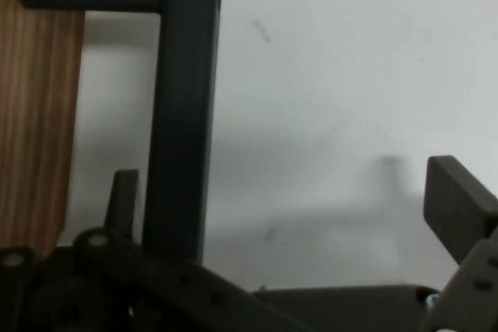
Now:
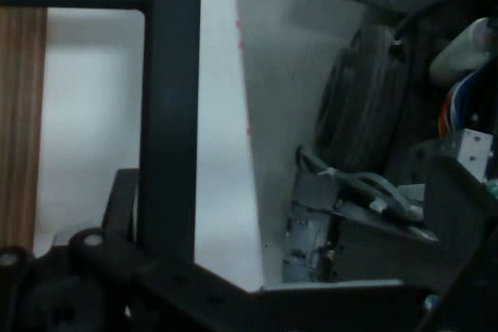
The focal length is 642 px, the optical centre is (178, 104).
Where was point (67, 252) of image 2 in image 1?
on the gripper
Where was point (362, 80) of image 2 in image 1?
out of view
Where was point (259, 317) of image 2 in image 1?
on the gripper
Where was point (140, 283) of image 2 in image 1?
on the gripper
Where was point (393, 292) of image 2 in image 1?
on the gripper
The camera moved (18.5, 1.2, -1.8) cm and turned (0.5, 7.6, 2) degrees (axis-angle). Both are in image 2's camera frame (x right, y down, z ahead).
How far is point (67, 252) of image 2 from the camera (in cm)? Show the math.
In image 1: it moves with the camera, so can't triangulate
Estimated depth ≈ 13.6 cm
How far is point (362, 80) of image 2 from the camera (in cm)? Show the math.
In image 1: out of view, so can't triangulate
Estimated depth ≈ 64.0 cm
